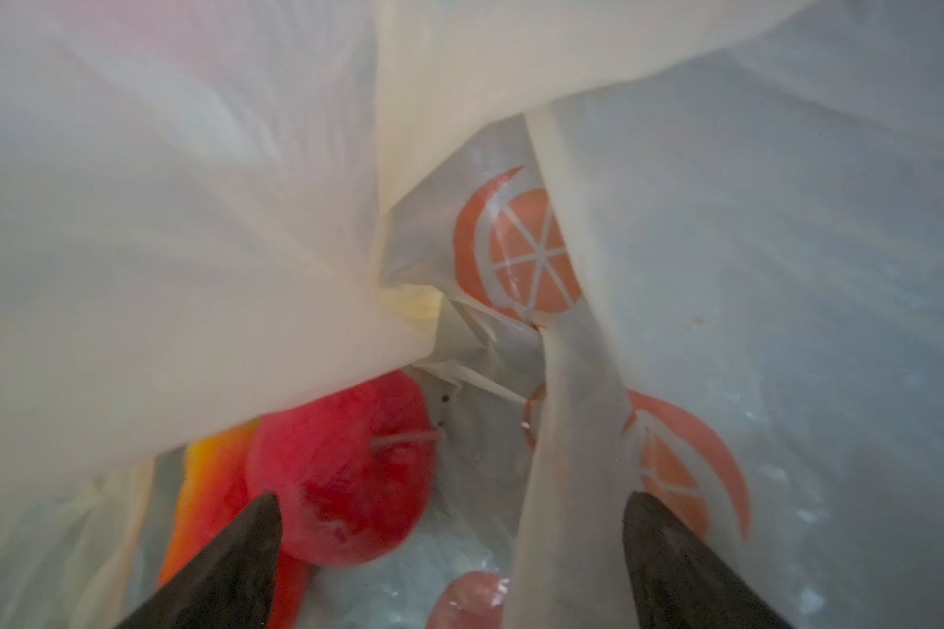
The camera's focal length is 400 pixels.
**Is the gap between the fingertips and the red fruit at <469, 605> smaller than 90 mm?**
yes

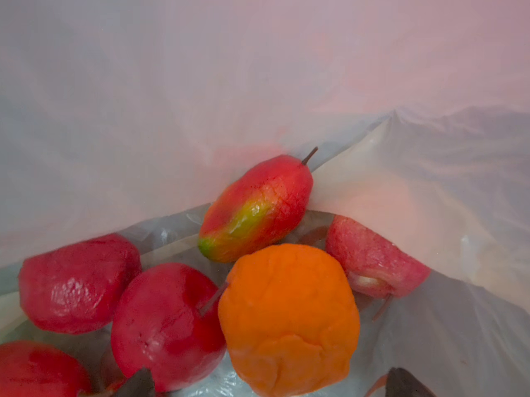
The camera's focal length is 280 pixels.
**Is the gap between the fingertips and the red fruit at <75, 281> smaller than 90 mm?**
no

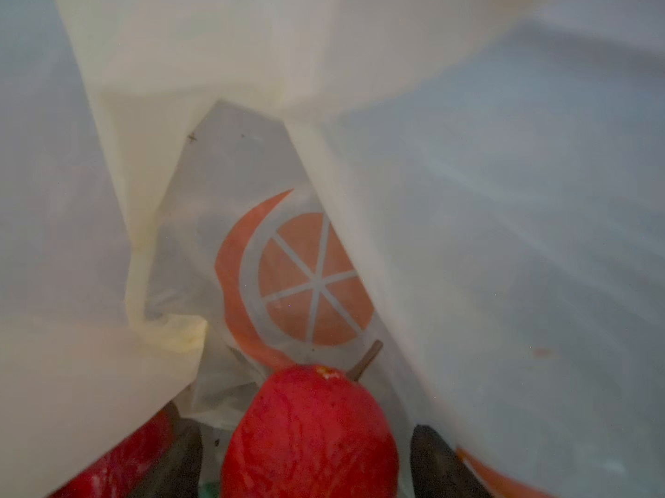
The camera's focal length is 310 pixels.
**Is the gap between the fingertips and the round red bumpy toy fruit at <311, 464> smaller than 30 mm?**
yes

